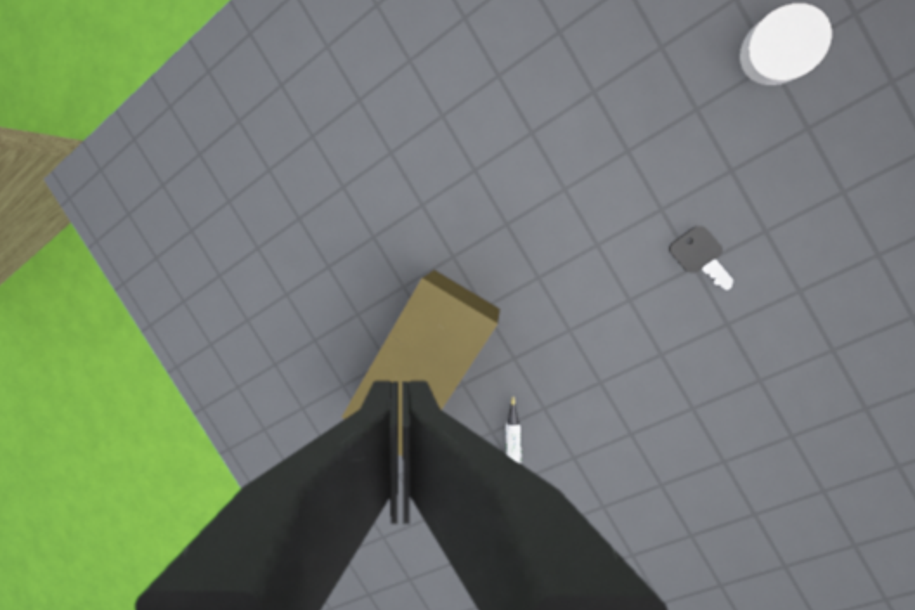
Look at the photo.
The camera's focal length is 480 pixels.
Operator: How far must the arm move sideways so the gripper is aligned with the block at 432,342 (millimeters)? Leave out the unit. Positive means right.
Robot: 18
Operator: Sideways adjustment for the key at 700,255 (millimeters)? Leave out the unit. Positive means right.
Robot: 171
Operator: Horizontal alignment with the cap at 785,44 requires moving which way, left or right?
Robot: right
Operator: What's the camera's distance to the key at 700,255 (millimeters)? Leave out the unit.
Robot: 278
